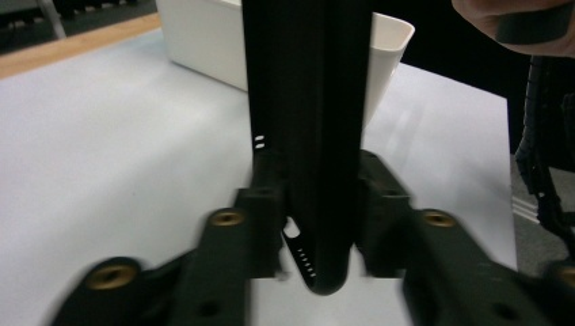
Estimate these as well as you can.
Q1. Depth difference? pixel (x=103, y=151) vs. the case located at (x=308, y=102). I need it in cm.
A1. 17.9

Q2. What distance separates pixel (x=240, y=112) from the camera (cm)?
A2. 31.5

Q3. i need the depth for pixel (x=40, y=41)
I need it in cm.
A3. 160.1

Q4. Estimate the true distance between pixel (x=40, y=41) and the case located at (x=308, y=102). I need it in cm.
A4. 214.9

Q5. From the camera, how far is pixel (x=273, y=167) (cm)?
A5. 9.8

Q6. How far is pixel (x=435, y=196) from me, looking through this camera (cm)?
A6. 26.3

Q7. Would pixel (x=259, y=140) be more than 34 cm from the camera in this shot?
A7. No.

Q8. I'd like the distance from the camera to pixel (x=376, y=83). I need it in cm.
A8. 26.8

